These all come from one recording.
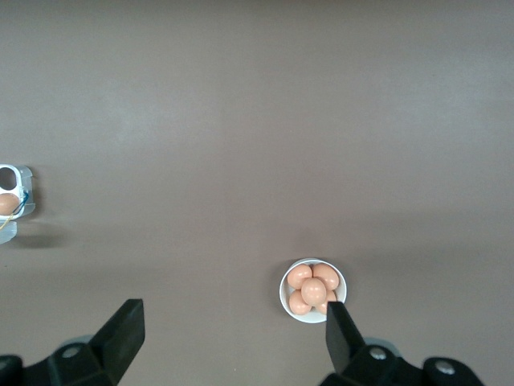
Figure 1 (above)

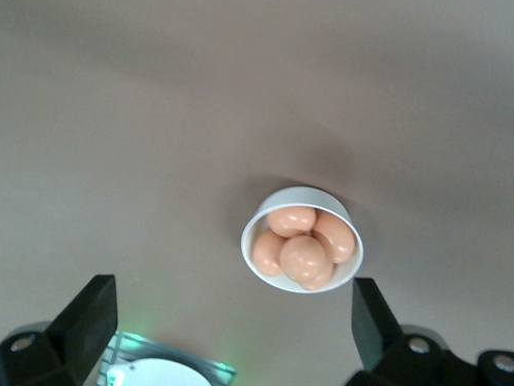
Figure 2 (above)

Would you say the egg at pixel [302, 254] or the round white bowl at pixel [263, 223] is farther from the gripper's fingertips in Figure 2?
The round white bowl.
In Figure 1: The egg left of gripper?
Nope.
